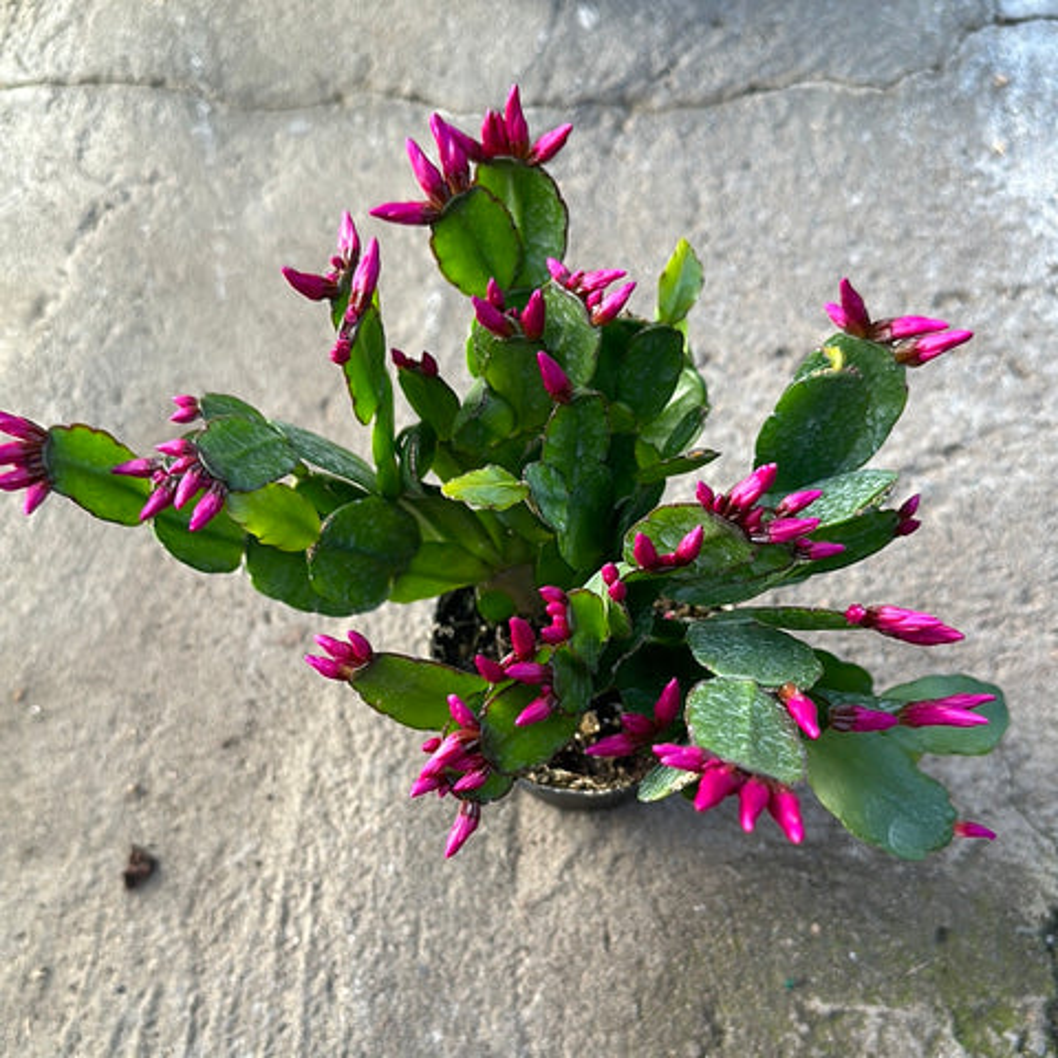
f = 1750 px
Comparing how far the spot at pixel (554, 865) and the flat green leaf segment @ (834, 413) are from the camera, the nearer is the flat green leaf segment @ (834, 413).
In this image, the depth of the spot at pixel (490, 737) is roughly 42.2 centimeters.
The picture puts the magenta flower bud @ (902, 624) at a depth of 41.3 centimeters.
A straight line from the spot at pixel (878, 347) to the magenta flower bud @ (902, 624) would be 7.2 centimeters long.
